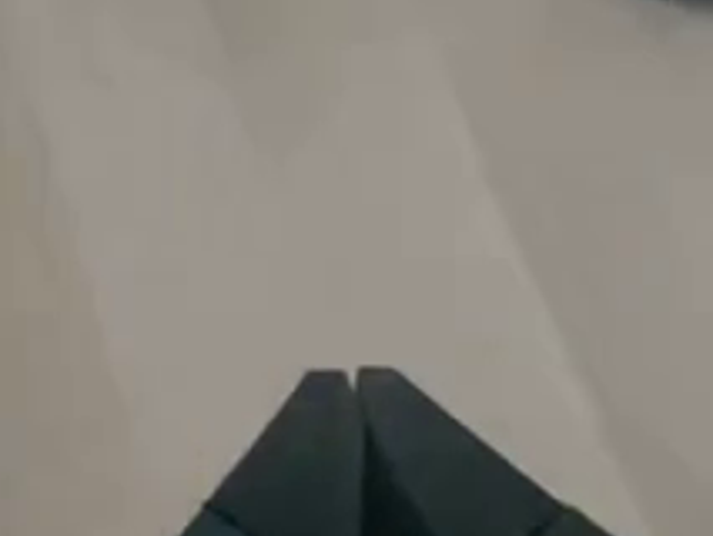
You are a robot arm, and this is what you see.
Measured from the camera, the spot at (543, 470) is 0.23 m away.
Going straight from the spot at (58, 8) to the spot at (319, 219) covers 0.09 m.
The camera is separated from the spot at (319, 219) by 0.25 m.
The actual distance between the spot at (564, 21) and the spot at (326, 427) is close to 0.19 m.
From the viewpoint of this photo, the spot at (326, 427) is 0.09 m away.
